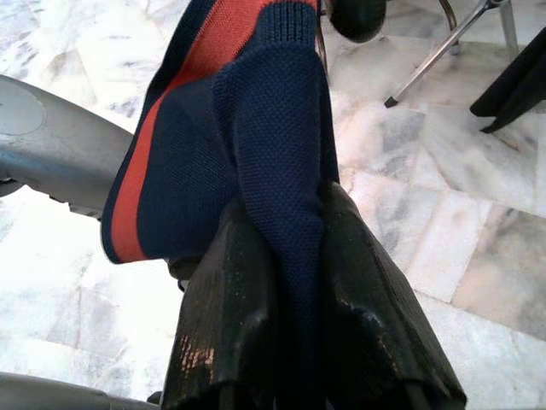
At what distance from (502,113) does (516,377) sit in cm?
61.1

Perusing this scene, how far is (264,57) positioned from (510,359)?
0.938m

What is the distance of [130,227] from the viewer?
140 millimetres

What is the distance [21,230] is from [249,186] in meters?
1.224

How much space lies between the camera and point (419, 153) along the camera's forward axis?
100.6 centimetres

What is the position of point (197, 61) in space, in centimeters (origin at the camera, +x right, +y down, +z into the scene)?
(-2.8, -5.0, 12.3)

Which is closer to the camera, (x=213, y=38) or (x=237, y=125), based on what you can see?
(x=237, y=125)

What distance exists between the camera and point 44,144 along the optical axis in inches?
9.89

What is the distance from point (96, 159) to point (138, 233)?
0.157 m

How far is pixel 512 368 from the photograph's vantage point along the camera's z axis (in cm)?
74.5

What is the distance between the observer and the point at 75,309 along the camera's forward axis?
2.950ft

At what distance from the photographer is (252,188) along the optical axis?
70mm

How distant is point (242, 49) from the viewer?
10.3cm

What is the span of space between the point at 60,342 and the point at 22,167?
31.65 inches

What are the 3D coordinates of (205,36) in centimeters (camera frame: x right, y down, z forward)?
(-2.4, -5.6, 11.7)

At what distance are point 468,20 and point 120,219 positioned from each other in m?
1.069

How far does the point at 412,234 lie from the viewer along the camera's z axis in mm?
896

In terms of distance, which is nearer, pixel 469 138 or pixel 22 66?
pixel 469 138

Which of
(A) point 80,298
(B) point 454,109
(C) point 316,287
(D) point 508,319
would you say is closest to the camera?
(C) point 316,287

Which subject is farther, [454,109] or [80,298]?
[454,109]

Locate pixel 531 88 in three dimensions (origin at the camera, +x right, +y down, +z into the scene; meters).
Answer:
(0.580, -0.251, 0.780)

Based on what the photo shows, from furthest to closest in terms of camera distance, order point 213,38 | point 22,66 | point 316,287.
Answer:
point 22,66
point 213,38
point 316,287

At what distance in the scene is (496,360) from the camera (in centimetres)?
75.4
